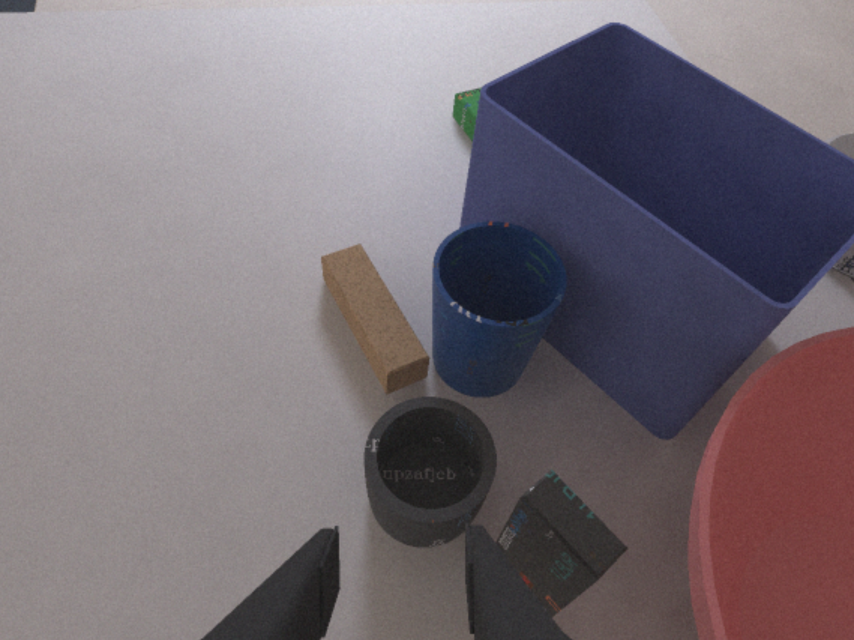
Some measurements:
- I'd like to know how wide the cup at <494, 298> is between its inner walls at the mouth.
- 44 mm.
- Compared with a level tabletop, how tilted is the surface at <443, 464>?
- 0 degrees.
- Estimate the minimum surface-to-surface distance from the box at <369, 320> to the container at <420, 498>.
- 21 mm.
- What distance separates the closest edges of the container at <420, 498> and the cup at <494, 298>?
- 20 mm.
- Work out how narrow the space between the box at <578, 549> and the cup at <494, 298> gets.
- 58 mm.
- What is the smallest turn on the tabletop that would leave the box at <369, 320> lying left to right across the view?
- 62 degrees.
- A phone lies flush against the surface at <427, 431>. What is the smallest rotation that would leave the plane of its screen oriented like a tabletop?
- 88 degrees.
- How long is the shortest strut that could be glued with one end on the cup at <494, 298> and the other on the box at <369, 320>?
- 4 mm.
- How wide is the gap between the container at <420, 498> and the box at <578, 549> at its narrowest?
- 13 mm.
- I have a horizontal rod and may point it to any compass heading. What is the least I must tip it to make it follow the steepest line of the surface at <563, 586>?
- 90 degrees.
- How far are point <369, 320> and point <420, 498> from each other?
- 73 mm.
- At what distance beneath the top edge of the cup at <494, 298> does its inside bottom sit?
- 55 mm.
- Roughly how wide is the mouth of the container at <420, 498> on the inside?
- 36 mm.
